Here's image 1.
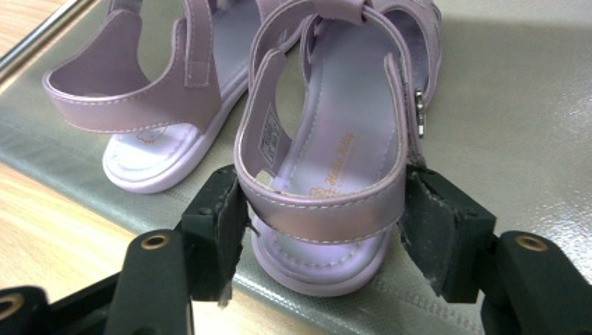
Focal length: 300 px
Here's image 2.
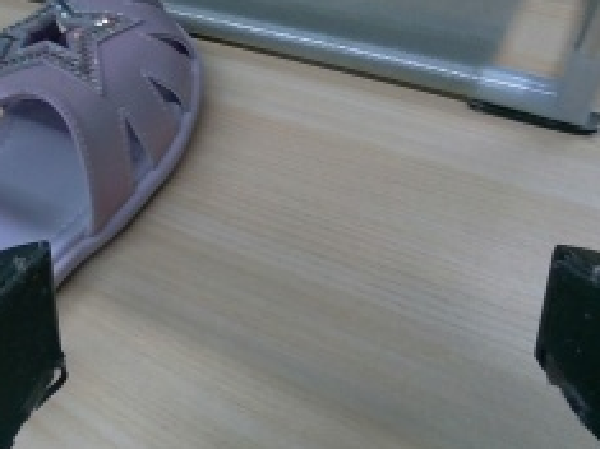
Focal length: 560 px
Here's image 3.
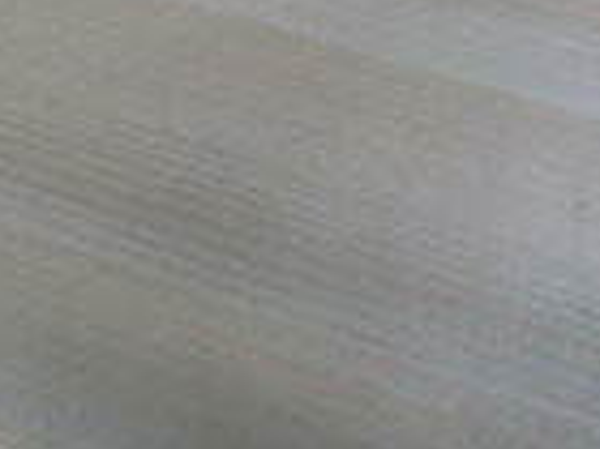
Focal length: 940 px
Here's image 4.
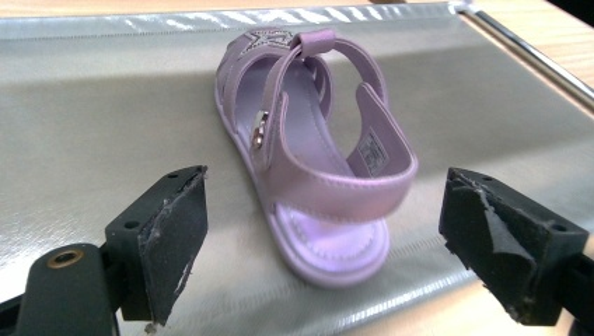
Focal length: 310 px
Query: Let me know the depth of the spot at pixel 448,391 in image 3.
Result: About 13.6cm.
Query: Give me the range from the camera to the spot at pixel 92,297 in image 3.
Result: About 14.7cm.
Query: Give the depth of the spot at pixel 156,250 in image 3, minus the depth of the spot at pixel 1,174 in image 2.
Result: -2.4cm.
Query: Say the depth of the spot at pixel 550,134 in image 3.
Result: About 15.4cm.
